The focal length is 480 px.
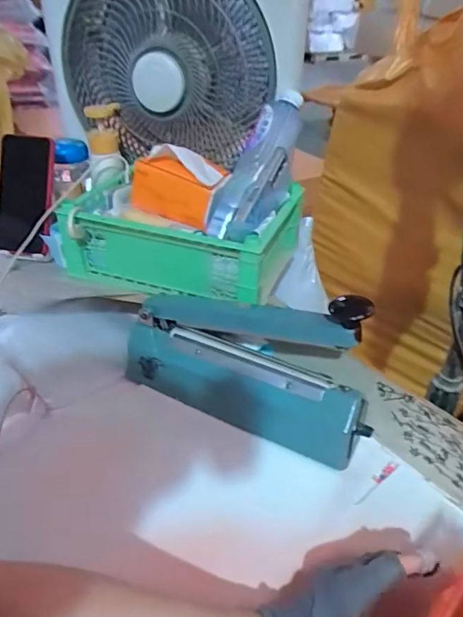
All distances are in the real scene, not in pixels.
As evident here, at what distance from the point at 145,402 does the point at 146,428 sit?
0.129 feet

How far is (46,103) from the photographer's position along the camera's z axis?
7.667ft

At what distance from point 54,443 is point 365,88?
2.501ft

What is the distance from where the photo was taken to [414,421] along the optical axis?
0.527 meters

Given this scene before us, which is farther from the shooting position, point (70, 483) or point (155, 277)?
point (155, 277)

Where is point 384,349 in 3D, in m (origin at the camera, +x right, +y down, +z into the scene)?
(0.338, 0.091, 1.051)

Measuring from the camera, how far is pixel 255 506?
0.499 metres

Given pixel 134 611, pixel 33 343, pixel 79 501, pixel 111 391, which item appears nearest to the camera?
pixel 134 611

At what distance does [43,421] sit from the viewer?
570mm

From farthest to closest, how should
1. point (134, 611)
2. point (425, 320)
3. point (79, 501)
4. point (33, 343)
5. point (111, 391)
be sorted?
point (425, 320) > point (33, 343) > point (111, 391) > point (79, 501) > point (134, 611)

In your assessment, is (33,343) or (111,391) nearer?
(111,391)

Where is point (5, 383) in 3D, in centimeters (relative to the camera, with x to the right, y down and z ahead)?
(-28.9, 9.6, 60.6)

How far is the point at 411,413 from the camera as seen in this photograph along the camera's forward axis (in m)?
0.526

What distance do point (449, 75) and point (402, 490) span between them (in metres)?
0.652

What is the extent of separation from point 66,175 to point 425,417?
61.4 cm

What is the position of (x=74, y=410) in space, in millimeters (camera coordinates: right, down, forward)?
(-195, 128, 590)

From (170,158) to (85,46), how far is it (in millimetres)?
226

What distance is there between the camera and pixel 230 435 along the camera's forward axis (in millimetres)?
576

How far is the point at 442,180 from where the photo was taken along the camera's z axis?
843 mm

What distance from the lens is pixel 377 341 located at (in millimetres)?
1060

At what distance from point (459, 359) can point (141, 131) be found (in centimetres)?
60.2

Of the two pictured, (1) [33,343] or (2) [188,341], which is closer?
(2) [188,341]

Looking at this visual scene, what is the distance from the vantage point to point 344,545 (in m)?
0.463
